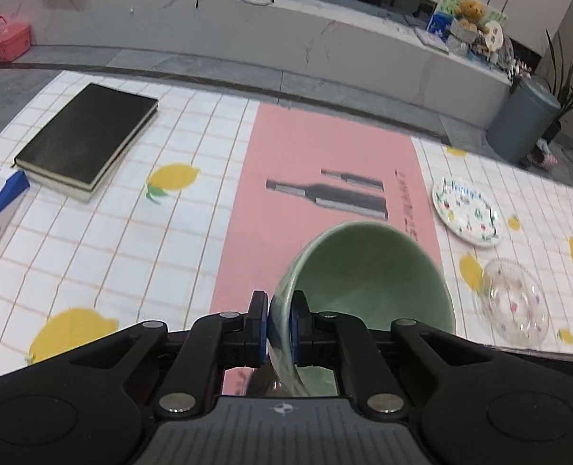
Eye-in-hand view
Query: Which of the pink mat located at (x=281, y=192) and the checked lemon tablecloth located at (x=115, y=239) is at the front, depth-wise?
Result: the checked lemon tablecloth
Query: Could you check which is nearer to the camera, the white fruit-print plate located at (x=466, y=211) or the green bowl located at (x=369, y=278)?
Result: the green bowl
Query: How far into the scene is the point at (x=42, y=144), counting from the camera, in cm?
Result: 39.7cm
Query: If you measured from the camera, would the black book located at (x=86, y=139) or the grey bin located at (x=523, y=121) be closer?
Result: the black book
